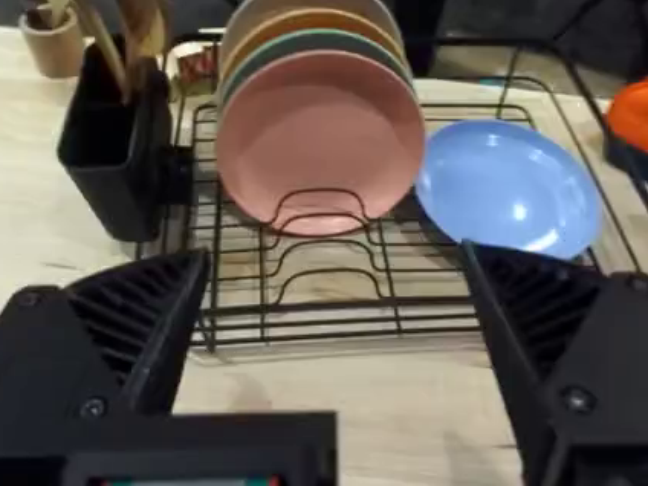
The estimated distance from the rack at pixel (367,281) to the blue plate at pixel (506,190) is 172 millimetres.
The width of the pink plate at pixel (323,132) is 172 millimetres.
